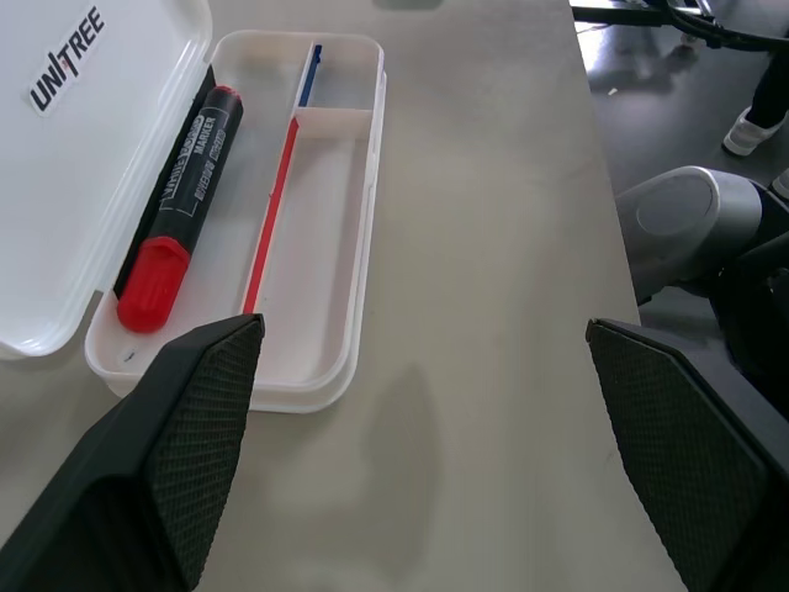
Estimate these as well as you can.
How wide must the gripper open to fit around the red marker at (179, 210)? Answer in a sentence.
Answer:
The real width of the red marker at (179, 210) is roughly 1.7 cm.
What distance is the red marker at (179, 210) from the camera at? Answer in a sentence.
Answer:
From the viewpoint of this photo, the red marker at (179, 210) is 17.9 cm away.
